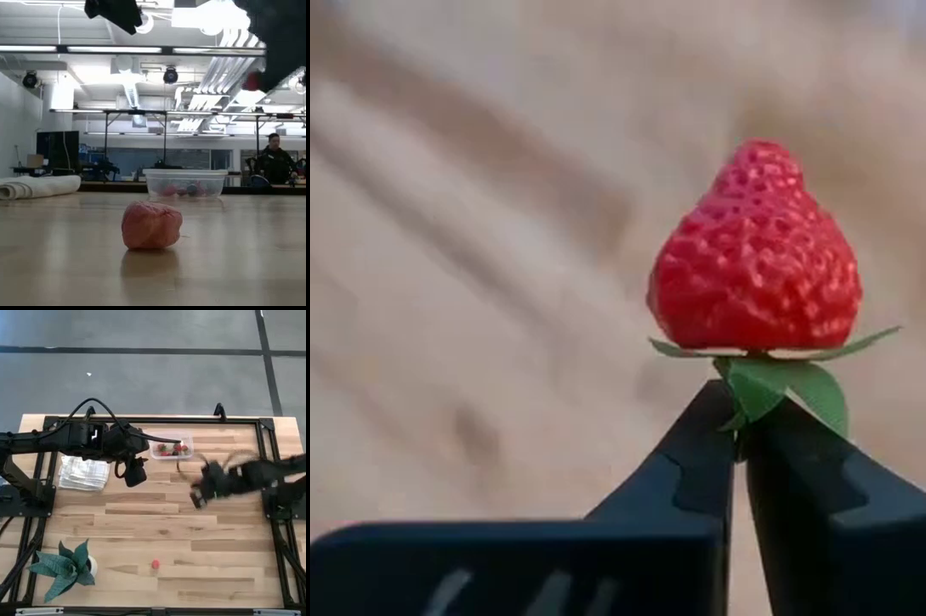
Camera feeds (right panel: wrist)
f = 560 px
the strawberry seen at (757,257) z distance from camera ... 9.5 centimetres
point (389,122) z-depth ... 35.8 centimetres
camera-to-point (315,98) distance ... 38.2 centimetres
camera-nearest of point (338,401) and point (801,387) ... Point (801,387)
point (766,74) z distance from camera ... 27.4 centimetres
